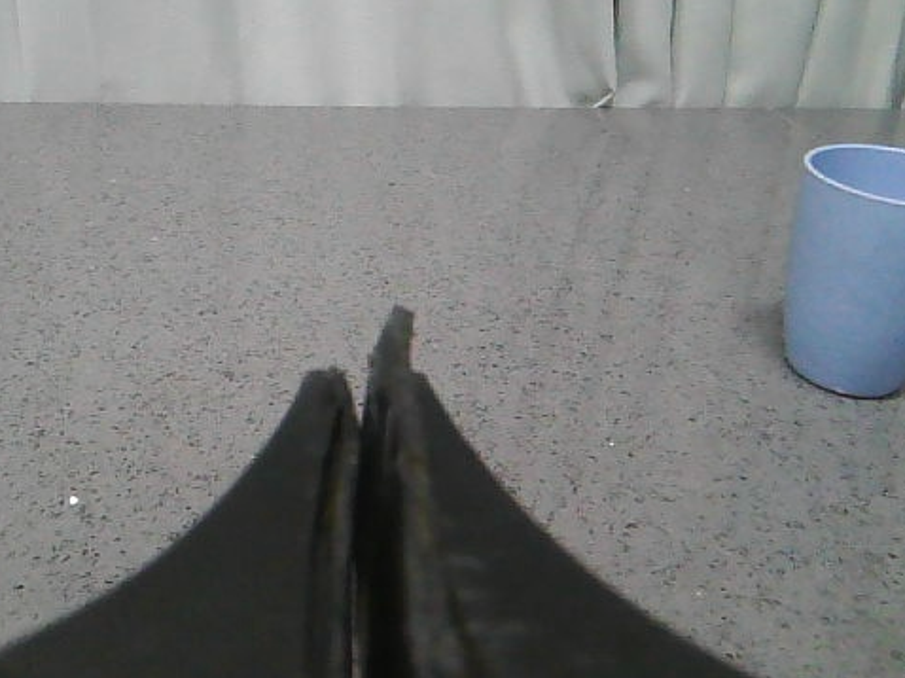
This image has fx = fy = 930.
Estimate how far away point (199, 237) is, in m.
0.583
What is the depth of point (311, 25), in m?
0.817
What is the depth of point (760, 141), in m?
0.791
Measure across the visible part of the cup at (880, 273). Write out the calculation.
True size ≈ 12.1 cm
Edges: (862, 397), (899, 148)
Size in the image = √((899 − 862)² + (397 − 148)²) = 252 px
